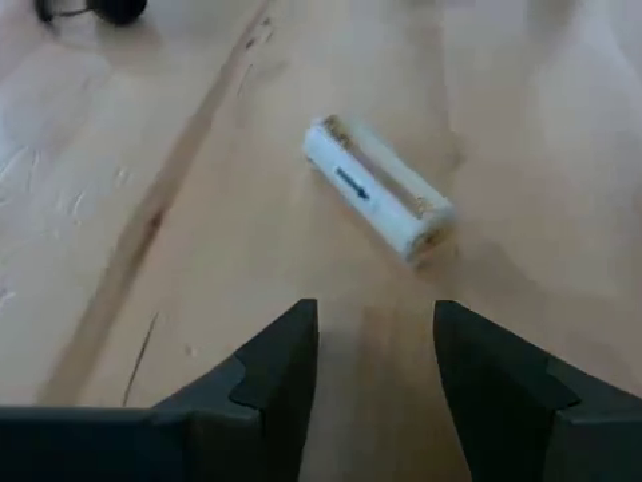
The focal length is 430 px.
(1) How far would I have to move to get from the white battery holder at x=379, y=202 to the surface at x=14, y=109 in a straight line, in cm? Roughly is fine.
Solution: roughly 15 cm
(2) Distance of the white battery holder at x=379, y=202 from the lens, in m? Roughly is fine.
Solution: roughly 0.12 m
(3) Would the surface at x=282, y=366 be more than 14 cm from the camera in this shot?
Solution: no
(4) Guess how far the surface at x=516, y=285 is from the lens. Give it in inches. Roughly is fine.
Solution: roughly 5 in
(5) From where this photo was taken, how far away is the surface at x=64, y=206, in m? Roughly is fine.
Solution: roughly 0.14 m
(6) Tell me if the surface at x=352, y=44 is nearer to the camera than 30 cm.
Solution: yes
